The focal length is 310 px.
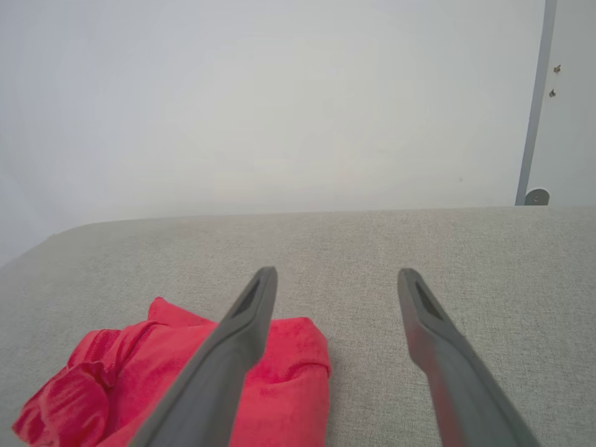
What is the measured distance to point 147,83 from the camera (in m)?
0.680

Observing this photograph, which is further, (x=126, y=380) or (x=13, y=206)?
(x=13, y=206)

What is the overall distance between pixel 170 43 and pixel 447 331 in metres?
0.709

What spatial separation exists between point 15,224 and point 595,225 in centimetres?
147.5

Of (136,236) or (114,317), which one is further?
(136,236)

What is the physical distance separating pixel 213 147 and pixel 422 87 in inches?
17.44

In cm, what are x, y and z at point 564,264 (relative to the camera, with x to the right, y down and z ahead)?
(24.3, 3.7, 24.9)

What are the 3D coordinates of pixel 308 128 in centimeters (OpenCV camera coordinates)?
(2.1, -18.4, 60.8)

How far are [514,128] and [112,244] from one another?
0.697m

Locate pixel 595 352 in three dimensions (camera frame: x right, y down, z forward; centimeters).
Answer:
(20.3, 8.8, 17.7)

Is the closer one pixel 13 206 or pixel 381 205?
pixel 381 205

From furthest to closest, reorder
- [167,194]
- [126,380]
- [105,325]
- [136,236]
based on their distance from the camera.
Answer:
[167,194]
[136,236]
[105,325]
[126,380]

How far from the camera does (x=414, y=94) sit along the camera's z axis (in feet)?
1.668

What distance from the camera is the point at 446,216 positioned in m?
0.373

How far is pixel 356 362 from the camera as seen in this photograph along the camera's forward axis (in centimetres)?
21.9

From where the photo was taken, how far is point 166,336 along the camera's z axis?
24.0cm

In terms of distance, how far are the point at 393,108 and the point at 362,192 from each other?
0.564 feet

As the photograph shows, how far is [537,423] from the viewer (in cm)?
15.3

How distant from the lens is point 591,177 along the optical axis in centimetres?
51.2

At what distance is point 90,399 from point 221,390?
0.640 ft

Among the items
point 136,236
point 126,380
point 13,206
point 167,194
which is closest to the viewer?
point 126,380

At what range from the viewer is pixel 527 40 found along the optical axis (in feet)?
1.362

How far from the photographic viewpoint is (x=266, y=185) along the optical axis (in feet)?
2.339
